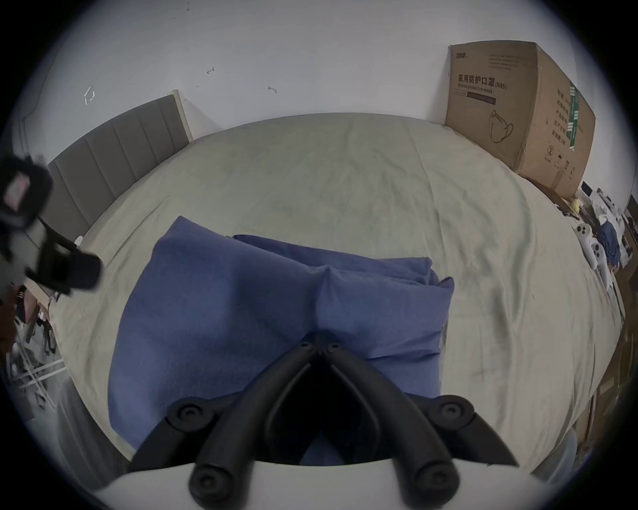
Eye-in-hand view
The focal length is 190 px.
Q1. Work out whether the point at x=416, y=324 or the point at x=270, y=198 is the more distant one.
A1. The point at x=270, y=198.

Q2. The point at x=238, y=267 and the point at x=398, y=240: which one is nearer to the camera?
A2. The point at x=238, y=267.

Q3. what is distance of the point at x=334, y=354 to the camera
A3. 3.3 inches.

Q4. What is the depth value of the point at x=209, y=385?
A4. 3.6 inches.

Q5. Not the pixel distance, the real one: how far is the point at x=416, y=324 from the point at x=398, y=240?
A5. 3.4 inches.

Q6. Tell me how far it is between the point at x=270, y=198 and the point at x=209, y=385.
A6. 8.5 inches.

